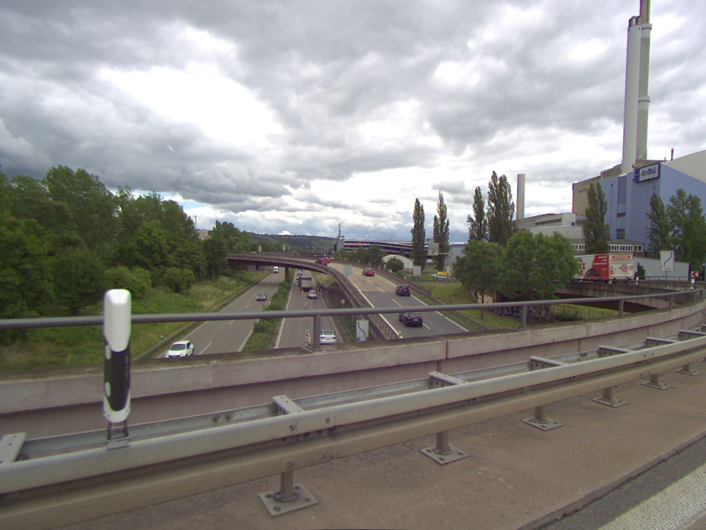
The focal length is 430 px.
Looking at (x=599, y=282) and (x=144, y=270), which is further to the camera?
(x=144, y=270)

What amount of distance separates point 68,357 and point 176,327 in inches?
740

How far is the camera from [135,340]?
146ft

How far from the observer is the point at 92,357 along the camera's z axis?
37.7 metres

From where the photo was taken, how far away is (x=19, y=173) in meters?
69.6

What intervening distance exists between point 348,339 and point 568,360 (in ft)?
140

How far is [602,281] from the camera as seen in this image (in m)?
36.9

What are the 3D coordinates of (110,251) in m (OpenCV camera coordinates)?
(-42.94, -2.19, 77.88)

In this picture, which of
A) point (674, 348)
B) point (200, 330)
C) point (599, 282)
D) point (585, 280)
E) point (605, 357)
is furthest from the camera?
point (200, 330)

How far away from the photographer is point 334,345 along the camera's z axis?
46211mm

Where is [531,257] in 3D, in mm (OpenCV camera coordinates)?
(17692, -688, 42648)

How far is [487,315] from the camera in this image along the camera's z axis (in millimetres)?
55524

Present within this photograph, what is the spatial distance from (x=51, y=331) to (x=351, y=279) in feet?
151

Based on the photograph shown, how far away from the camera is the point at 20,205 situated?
2361 inches

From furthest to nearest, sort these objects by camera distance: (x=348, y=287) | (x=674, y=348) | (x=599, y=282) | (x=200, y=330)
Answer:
(x=348, y=287) > (x=200, y=330) > (x=599, y=282) > (x=674, y=348)

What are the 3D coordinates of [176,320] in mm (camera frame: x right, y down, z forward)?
(-23072, 6957, 57319)

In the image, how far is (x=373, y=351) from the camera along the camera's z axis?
39.0 m

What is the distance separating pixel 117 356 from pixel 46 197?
38111mm

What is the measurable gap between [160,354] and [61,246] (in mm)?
28821

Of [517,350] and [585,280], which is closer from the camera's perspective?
[517,350]

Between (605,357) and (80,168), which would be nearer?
(605,357)

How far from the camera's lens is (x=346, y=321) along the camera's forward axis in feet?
186

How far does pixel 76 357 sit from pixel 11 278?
10.5 meters
